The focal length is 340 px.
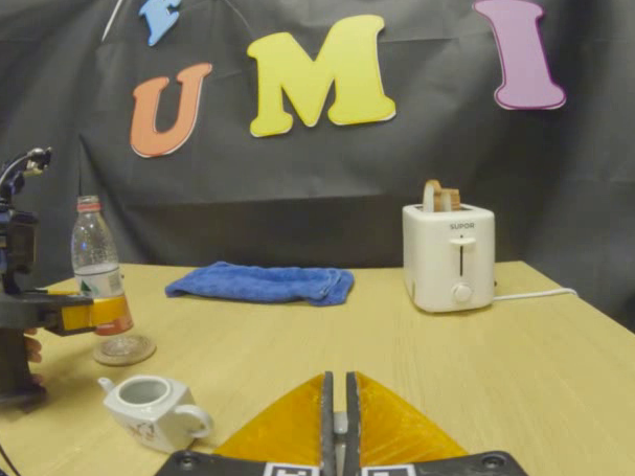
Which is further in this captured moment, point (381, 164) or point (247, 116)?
point (247, 116)

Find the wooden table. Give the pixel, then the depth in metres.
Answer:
[509, 365], 0.287 metres

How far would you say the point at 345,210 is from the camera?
2.342 ft

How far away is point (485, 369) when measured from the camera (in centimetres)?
29.0

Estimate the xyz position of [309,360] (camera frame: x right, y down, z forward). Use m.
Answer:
(-0.012, 0.162, 0.366)

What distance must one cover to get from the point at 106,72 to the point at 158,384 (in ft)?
4.640

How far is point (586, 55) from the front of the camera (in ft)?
1.348

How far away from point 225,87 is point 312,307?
2.285 feet

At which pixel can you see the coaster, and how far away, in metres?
(128, 353), 0.363 metres

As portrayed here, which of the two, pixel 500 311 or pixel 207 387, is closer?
pixel 207 387

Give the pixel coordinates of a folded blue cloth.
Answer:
(263, 282)

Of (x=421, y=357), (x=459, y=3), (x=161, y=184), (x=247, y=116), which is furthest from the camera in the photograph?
(x=161, y=184)

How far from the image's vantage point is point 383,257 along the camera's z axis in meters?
0.716

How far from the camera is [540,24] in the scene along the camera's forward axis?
43.1cm

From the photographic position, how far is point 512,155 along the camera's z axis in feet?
1.815

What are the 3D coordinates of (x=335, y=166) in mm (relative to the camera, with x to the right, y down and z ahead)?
(38, -176, 711)

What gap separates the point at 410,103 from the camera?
2.031ft

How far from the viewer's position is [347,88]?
67.3 centimetres

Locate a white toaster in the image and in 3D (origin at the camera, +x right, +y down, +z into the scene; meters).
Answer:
(448, 255), at (0.180, 0.029, 0.434)

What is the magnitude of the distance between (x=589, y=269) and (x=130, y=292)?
39.19 inches

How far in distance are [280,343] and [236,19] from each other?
0.993 m

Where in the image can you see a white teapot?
(149,408)
